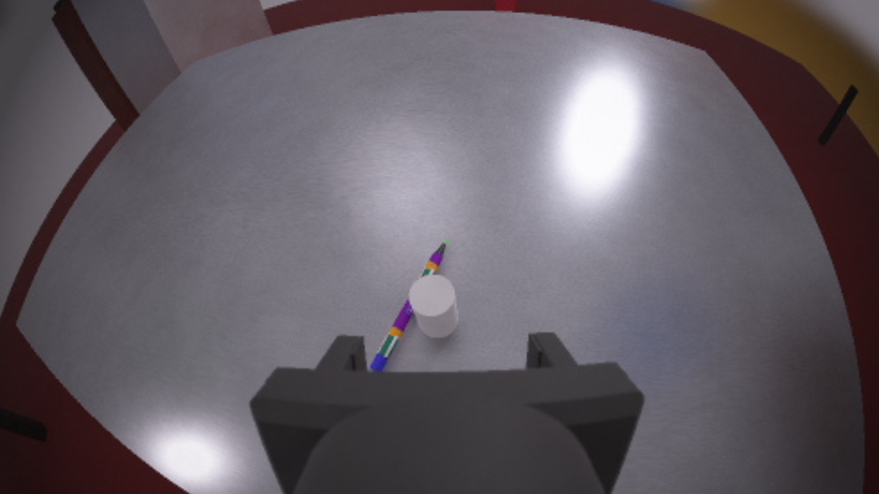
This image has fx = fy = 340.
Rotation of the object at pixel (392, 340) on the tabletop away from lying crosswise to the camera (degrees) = 64
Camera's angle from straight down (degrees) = 34
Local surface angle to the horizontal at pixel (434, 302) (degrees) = 0
